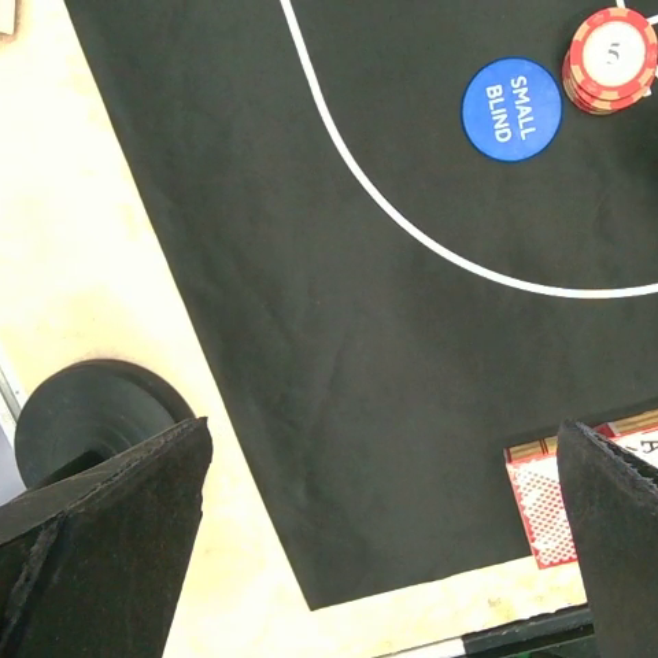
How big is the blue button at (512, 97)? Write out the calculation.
Actual size: about 4.8 cm
Edge pixels: (512, 58), (512, 161)
Apparent size = 161 - 58 = 103 px
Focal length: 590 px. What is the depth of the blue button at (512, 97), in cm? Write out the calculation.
Depth = focal length * actual size / apparent size = 590 * 4.8 / 103 = 27.5 cm
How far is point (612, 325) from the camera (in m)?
0.310
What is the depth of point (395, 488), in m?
0.339
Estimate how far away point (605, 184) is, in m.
0.295
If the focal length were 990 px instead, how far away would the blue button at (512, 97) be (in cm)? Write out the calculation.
Depth = focal length * actual size / apparent size = 990 * 4.8 / 103 = 46.1 cm
